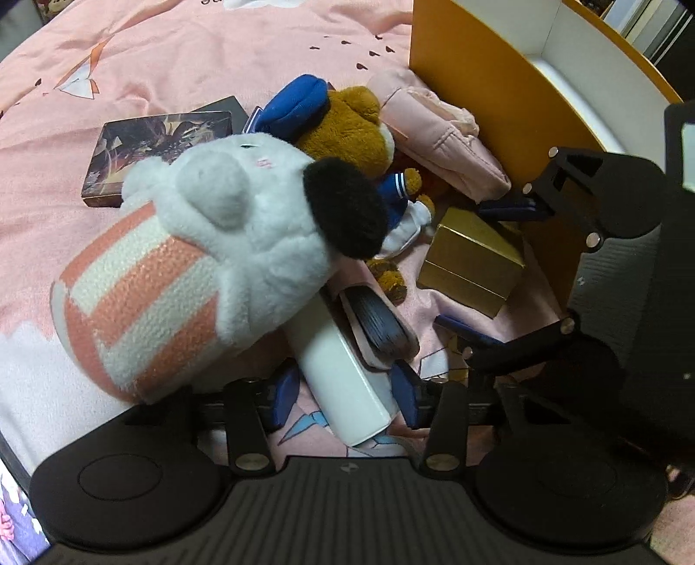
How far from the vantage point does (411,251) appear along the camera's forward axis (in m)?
0.186

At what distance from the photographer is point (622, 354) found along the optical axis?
74 millimetres

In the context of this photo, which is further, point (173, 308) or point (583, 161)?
point (583, 161)

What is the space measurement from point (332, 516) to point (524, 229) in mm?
217

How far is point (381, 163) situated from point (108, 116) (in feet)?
0.769

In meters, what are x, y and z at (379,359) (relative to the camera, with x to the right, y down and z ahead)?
(0.012, 0.026, 0.121)

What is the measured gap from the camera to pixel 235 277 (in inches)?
2.95

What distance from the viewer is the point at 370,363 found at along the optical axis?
0.400 ft

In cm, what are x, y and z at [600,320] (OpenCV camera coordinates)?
(8.6, 1.0, 8.4)

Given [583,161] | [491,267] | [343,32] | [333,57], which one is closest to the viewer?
[583,161]

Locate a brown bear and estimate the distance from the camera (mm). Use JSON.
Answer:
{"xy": [347, 126], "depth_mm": 127}

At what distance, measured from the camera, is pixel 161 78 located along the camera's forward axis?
0.689 feet

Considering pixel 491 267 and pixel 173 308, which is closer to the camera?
pixel 173 308

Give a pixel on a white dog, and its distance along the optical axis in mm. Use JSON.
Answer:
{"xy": [225, 243], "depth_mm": 73}

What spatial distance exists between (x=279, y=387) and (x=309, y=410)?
3.0 centimetres

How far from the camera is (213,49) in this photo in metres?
0.242

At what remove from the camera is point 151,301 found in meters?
0.063

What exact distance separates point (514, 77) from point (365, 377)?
190mm

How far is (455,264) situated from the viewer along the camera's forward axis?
17.1 cm
